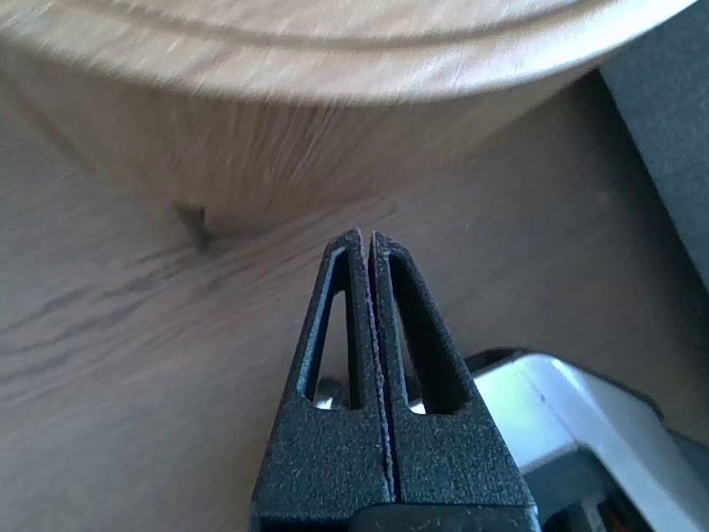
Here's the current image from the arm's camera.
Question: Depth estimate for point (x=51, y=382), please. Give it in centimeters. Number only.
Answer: 67.5

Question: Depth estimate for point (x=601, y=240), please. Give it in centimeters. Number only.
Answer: 82.7

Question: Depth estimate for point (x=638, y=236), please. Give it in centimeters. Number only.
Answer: 83.8

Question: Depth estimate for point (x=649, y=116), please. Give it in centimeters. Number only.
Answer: 67.1

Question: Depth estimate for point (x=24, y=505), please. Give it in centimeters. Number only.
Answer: 65.5

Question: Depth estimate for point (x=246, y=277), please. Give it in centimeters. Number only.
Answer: 73.4

